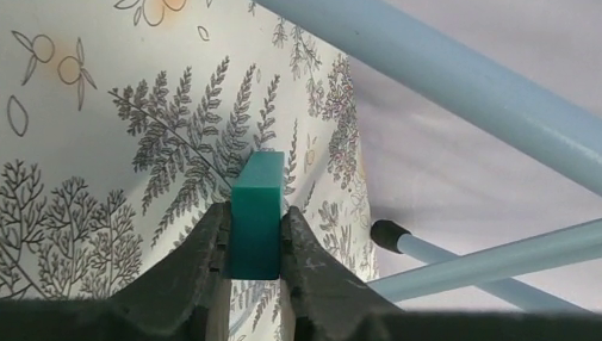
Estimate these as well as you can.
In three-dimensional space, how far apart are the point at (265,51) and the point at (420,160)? ~153mm.
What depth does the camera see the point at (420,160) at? ~319mm.
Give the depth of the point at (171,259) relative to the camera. ~100mm.
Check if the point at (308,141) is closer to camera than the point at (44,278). Nope.
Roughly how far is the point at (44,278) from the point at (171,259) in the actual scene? ~49mm.
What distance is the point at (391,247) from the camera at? ~359mm.
